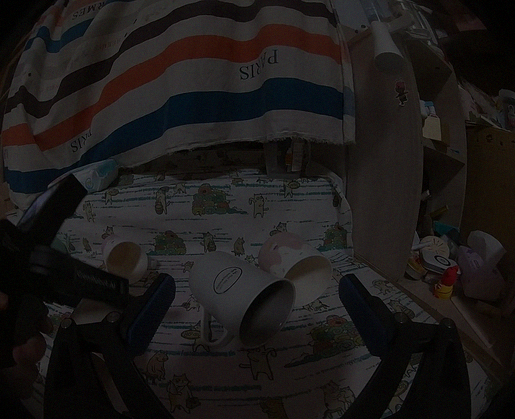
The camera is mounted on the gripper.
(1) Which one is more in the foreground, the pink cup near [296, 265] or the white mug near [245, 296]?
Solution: white mug
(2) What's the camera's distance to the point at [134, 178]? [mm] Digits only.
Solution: 439
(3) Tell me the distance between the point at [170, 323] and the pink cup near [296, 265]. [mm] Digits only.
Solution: 181
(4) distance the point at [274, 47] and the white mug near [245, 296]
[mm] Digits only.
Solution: 408
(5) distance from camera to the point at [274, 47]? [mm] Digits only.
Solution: 270
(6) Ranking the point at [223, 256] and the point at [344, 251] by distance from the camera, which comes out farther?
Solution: point at [344, 251]
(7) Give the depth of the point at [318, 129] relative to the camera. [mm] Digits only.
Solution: 332
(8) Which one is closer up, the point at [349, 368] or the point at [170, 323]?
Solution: point at [349, 368]
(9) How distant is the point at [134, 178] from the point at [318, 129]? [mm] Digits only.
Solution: 455
